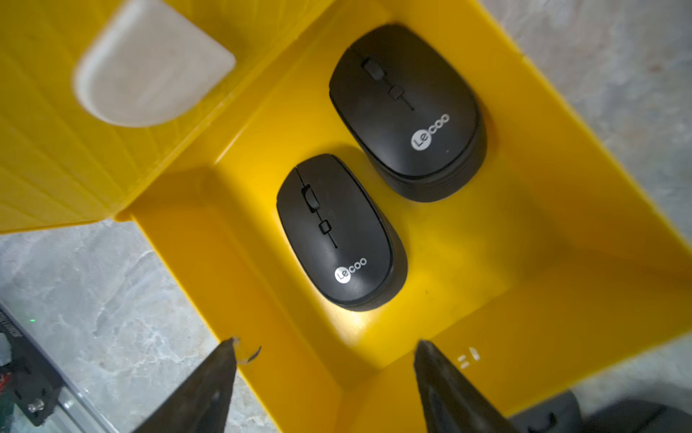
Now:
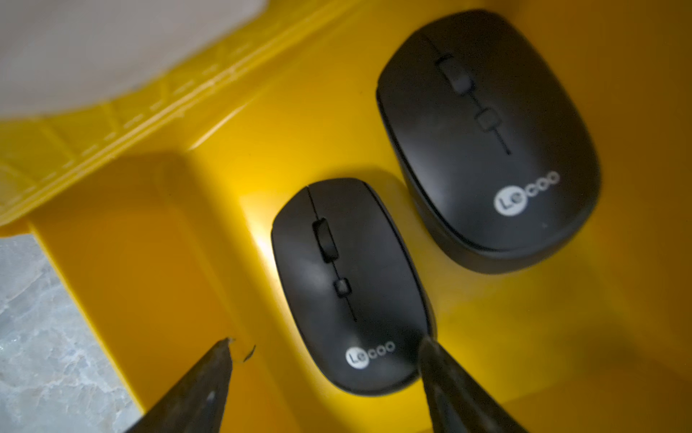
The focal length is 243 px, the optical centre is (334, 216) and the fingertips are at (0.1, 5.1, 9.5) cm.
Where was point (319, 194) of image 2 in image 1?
[303, 169]
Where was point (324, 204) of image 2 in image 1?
[307, 174]
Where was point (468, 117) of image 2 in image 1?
[384, 93]
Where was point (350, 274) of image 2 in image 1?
[329, 217]
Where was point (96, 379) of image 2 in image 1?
[169, 354]
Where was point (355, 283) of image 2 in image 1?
[333, 222]
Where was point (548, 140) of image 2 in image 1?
[437, 98]
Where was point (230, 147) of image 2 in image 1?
[243, 155]
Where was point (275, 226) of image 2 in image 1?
[278, 199]
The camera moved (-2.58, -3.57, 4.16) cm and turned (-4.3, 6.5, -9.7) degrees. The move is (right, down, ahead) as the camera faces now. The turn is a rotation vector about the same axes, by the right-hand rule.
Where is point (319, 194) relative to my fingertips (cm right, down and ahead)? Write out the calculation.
In image 1: (303, 169)
Lens distortion: small
With the camera's turn undone = (303, 169) rotated by (4.3, -6.5, 9.7) degrees = (284, 142)
Parallax in y = 142 - 194 = -52 px
Pixels from centre = 142 - 216 = -74 px
Depth = (focal length * move down - pixels from centre * move ahead) / parallax = (243 * (-3.57) - (-74) * 4.16) / (-52) = (-867.51 - (-307.84)) / (-52) = -559.67 / (-52) = 10.8 cm
Right of the camera = (x - centre x) * depth / focal length = (319 - 334) * 10.8 / 243 = -0.7 cm
Down from the camera = (y - centre y) * depth / focal length = (194 - 216) * 10.8 / 243 = -1.0 cm
Offset = (right, down, depth) - fingertips = (-0.7, -1.0, 10.8) - (0.1, 5.1, 9.5) = (-0.8, -6.1, 1.3) cm
Between the fingers? no
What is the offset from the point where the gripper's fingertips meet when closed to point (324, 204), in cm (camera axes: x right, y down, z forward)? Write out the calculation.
In image 1: (307, 174)
Lens distortion: small
With the camera's turn undone = (307, 174) rotated by (4.3, -6.5, 9.7) degrees = (287, 148)
Parallax in y = 148 - 204 = -56 px
Pixels from centre = 148 - 216 = -68 px
Depth = (focal length * move down - pixels from centre * move ahead) / parallax = (243 * (-3.57) - (-68) * 4.16) / (-56) = (-867.51 - (-282.88)) / (-56) = -584.63 / (-56) = 10.4 cm
Right of the camera = (x - centre x) * depth / focal length = (324 - 334) * 10.4 / 243 = -0.4 cm
Down from the camera = (y - centre y) * depth / focal length = (204 - 216) * 10.4 / 243 = -0.5 cm
Offset = (right, down, depth) - fingertips = (-0.4, -0.5, 10.4) - (0.1, 5.1, 9.5) = (-0.5, -5.6, 0.9) cm
Between the fingers? no
